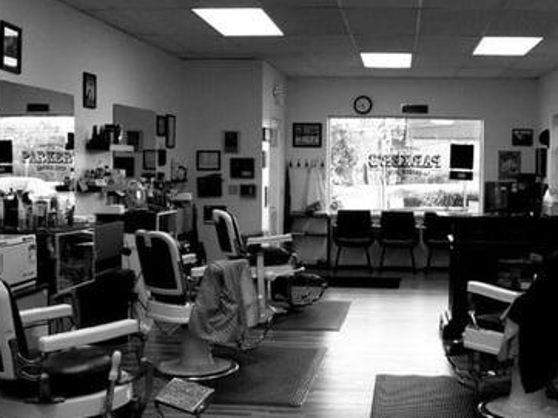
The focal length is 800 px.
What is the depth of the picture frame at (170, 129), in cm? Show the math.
Opposite edges: (171, 114), (170, 148)
Real span ≈ 37.5 cm
Apparent span = √((171 - 170)² + (148 - 114)²) = 34 px
Depth = focal length · real span / apparent span = 800 · 37.5 / 34 = 882.4 cm
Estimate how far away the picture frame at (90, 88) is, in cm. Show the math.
Opposite edges: (90, 72), (90, 109)
Real span ≈ 29.9 cm
Apparent span = 109 - 72 = 37 px
Depth = focal length · real span / apparent span = 800 · 29.9 / 37 = 646.5 cm
